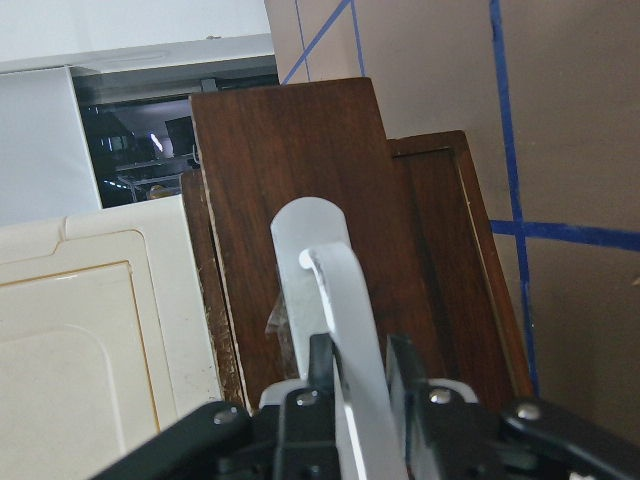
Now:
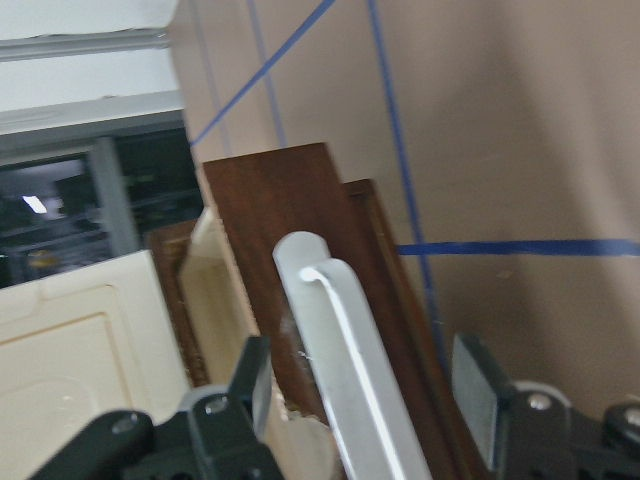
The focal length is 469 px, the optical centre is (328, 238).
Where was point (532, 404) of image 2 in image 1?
on the gripper
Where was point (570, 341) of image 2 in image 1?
out of view
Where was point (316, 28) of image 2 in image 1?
out of view
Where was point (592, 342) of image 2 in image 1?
out of view
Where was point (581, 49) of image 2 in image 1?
out of view
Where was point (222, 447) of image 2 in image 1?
on the gripper
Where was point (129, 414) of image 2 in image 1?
on the gripper
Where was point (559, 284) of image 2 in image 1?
out of view
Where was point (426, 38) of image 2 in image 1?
out of view
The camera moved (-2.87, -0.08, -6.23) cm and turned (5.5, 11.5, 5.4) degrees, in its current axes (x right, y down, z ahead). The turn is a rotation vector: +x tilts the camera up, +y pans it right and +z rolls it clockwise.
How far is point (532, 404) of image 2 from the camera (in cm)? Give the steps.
Match in image 1: it moves with the camera, so can't triangulate
Estimated depth ≈ 10.5 cm
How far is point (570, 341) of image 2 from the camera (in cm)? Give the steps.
Match in image 1: out of view, so can't triangulate
Estimated depth ≈ 30.6 cm
